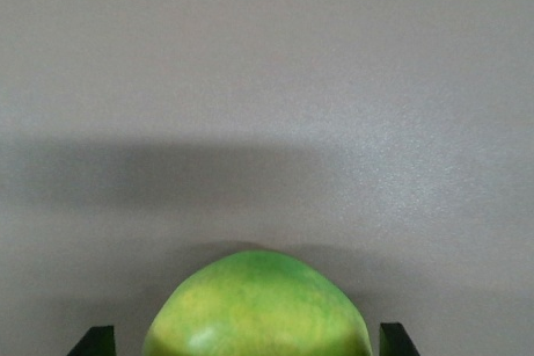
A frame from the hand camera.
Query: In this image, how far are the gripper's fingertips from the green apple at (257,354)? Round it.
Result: Roughly 3 centimetres.
